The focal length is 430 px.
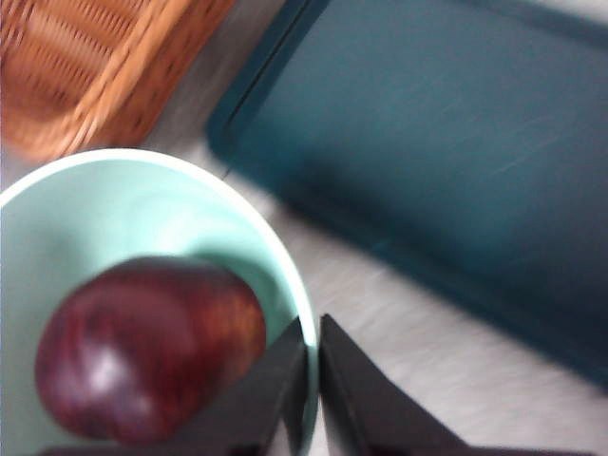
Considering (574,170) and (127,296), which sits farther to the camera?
(574,170)

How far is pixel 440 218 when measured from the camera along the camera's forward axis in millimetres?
214

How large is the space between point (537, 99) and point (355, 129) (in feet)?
0.30

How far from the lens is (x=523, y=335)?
7.52 inches

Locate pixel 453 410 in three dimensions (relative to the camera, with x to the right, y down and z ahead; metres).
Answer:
(0.064, 0.083, 0.195)

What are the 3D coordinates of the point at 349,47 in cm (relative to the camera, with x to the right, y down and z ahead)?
(2.2, -10.5, 25.2)

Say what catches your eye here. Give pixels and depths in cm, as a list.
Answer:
- plum (147, 347): 11.1 cm

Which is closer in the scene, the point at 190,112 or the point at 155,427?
the point at 155,427

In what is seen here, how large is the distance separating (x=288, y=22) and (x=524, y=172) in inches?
6.46

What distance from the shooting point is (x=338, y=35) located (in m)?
0.26

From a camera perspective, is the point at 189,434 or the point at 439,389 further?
the point at 439,389

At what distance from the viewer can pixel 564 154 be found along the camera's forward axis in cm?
20.8

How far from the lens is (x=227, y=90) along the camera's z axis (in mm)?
263

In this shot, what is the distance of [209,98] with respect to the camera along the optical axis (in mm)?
270

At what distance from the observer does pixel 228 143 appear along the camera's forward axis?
25.5 centimetres

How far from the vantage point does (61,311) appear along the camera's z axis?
0.389 ft

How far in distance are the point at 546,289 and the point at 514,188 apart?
0.05 m

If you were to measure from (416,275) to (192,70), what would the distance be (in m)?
0.19
